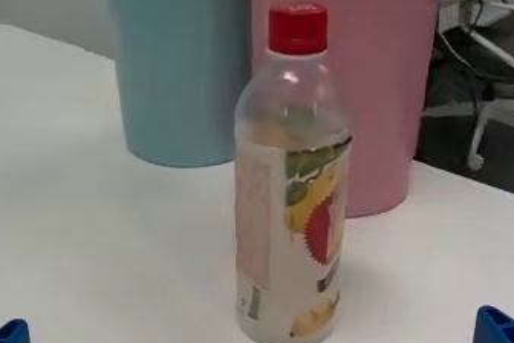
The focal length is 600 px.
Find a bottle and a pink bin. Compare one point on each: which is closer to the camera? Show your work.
Bottle: at (289, 179), depth ≈ 32.5 cm
Pink bin: at (355, 57), depth ≈ 44.5 cm
Comparison: 32.5 < 44.5
Closer: bottle
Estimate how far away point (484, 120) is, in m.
2.441
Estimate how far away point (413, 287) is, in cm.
43.3
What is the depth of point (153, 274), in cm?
44.5
